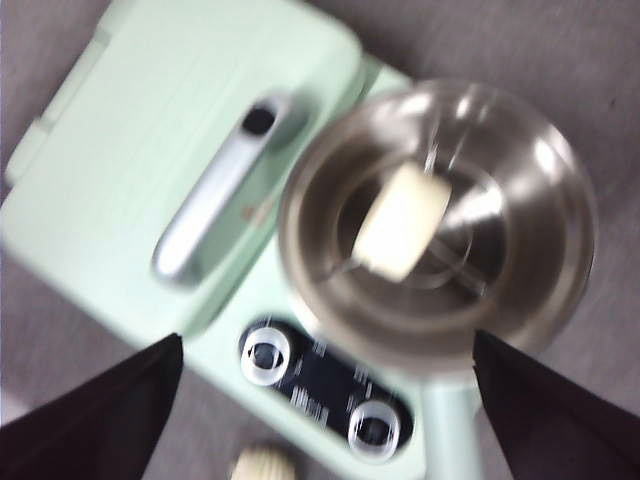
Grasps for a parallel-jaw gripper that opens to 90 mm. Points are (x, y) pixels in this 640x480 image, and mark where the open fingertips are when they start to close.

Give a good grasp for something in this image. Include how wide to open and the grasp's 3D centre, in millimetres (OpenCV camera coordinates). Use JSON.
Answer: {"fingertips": [[202, 161], [269, 208]], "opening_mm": 51, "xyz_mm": [-56, -33, 273]}

